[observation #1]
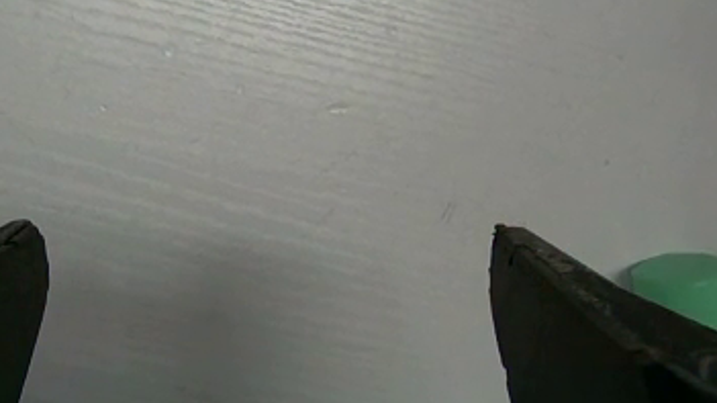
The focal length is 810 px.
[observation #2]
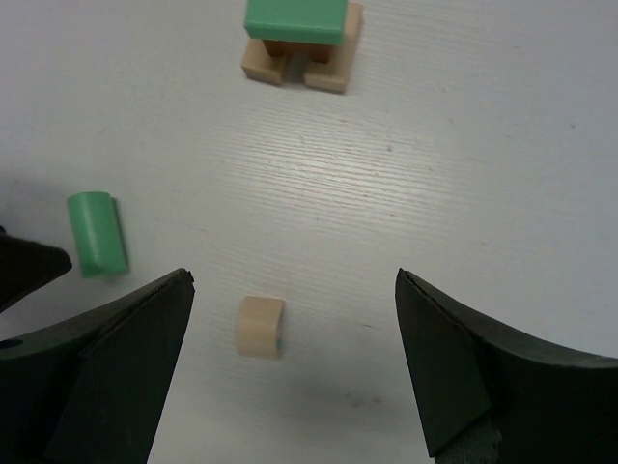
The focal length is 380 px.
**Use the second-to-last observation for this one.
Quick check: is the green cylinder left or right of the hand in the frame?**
Right.

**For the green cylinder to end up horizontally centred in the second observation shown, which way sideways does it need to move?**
Right.

